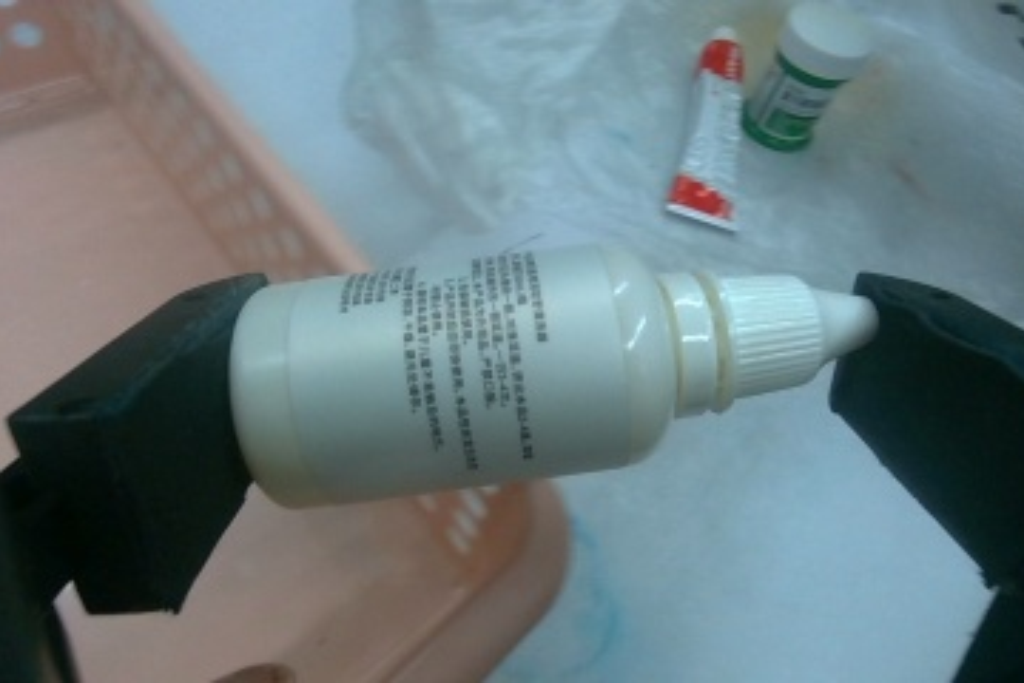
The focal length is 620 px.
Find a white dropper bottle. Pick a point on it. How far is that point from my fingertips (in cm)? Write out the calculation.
Where the fingertips would meet: pixel (556, 315), depth ~ 10.8 cm
White dropper bottle: pixel (496, 368), depth ~ 6.8 cm
Forward = object depth - fingertip depth = 6.8 - 10.8 = -4.0 cm
Right of the fingertips ~ -0.8 cm
Down from the fingertips ~ 0.8 cm
Distance = sqrt(forward**2 + right**2 + down**2) = sqrt((-4.0)**2 + (-0.8)**2 + 0.8**2) = 4.2 cm
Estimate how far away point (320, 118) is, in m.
0.27
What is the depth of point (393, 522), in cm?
18.6
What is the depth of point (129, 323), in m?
0.20
